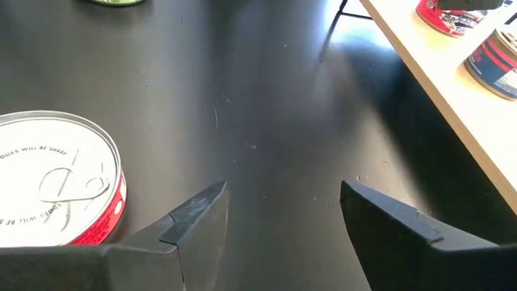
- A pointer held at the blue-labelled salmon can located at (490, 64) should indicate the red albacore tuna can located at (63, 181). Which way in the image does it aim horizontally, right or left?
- left
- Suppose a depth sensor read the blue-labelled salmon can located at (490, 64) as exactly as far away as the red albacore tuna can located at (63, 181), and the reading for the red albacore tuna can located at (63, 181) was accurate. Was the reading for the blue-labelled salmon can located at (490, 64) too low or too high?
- too low
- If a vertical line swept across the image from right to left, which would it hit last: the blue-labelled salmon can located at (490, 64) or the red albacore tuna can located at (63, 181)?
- the red albacore tuna can
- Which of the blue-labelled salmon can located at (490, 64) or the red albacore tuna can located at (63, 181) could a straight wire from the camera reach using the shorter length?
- the red albacore tuna can
